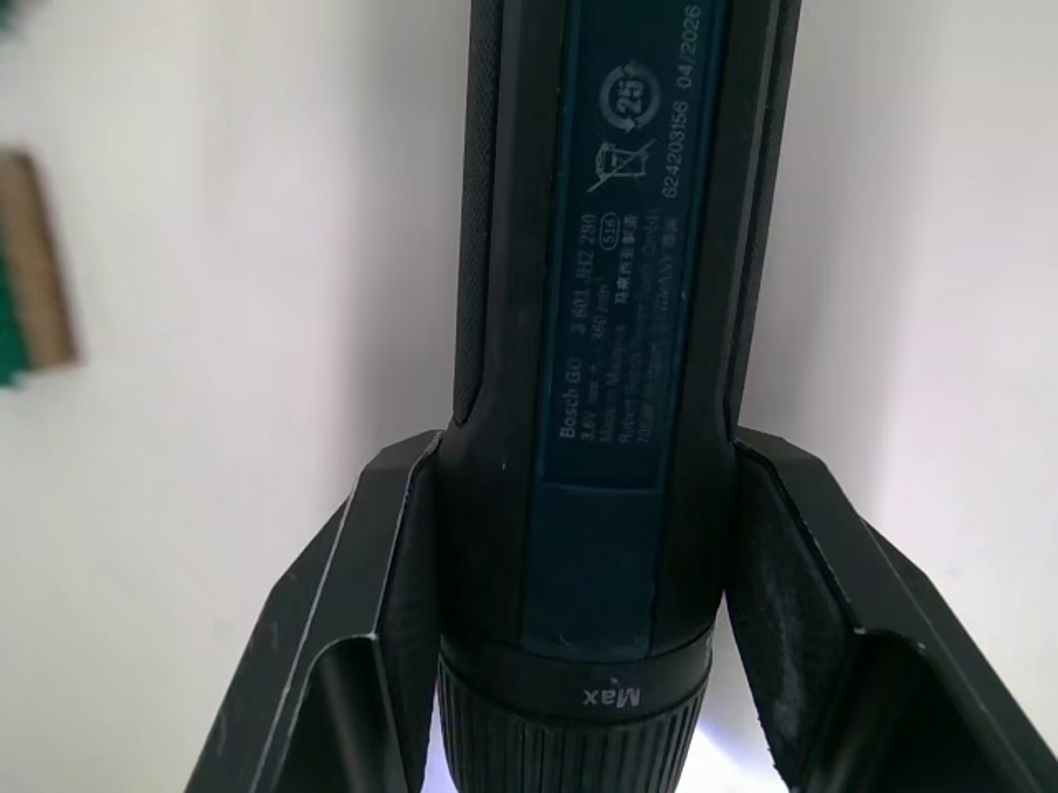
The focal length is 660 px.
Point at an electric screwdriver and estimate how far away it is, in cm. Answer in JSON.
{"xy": [622, 123], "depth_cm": 6.2}
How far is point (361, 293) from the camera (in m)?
0.122
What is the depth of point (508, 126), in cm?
6.5
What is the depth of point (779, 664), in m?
0.070
